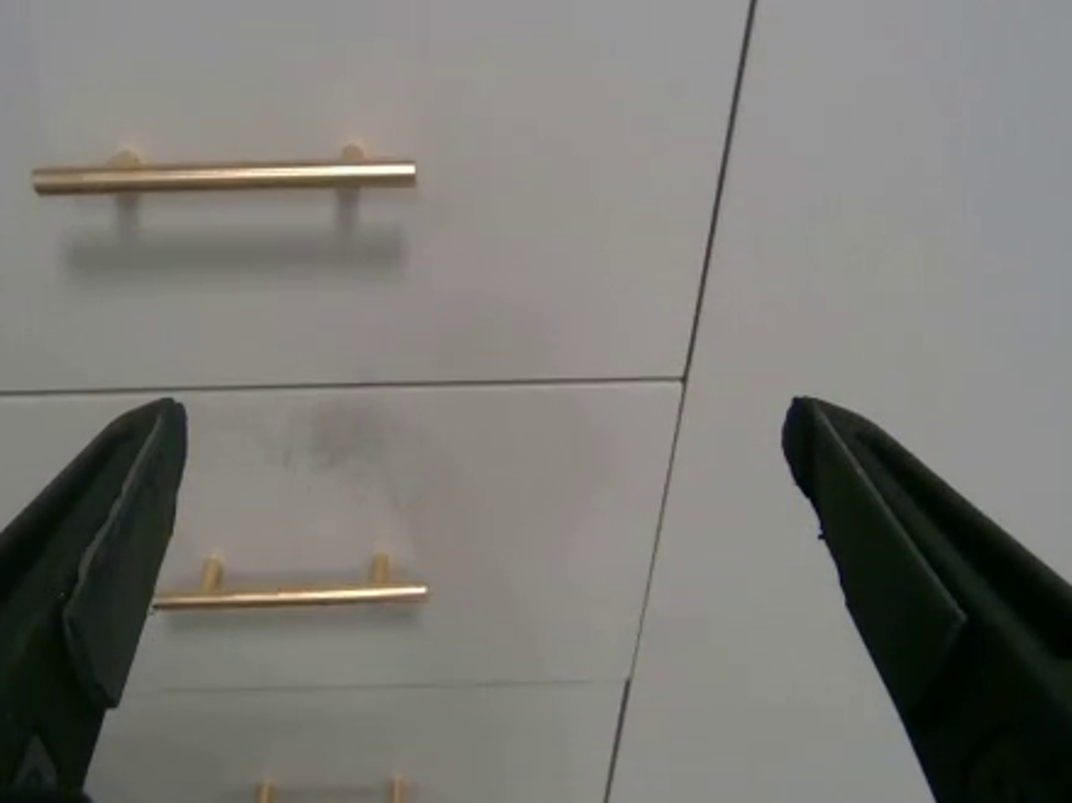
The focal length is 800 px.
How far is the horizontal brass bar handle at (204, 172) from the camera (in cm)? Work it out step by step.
True size ~ 14.1 cm
Endpoints: (32, 178), (413, 166)
Size in the image = sqrt((413 - 32)**2 + (178 - 166)**2) = 381 px
Distance = focal length * true size / size in the image = 800 * 14.1 / 381 = 29.6 cm
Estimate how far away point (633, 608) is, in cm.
48.7
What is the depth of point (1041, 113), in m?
0.318
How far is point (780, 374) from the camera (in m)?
0.389
